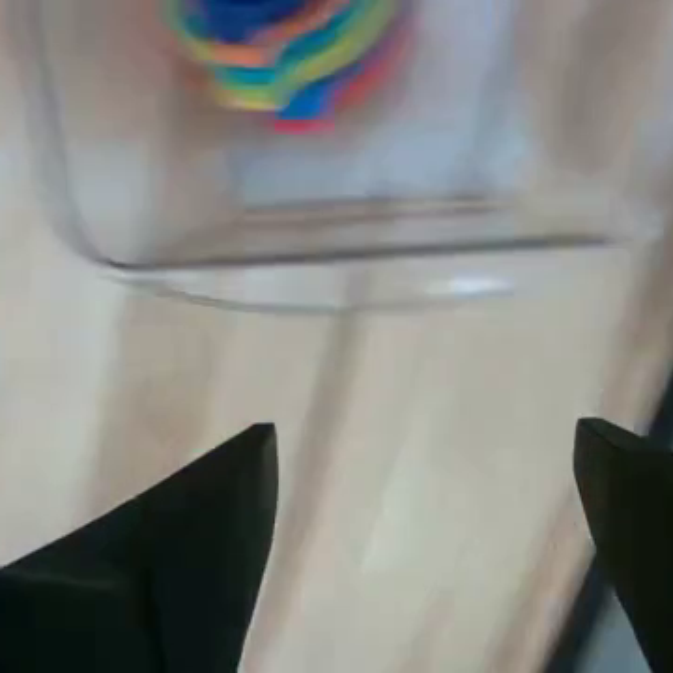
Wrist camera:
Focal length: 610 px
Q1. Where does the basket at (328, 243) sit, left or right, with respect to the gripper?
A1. left

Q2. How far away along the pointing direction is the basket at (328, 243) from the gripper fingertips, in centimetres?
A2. 15.9

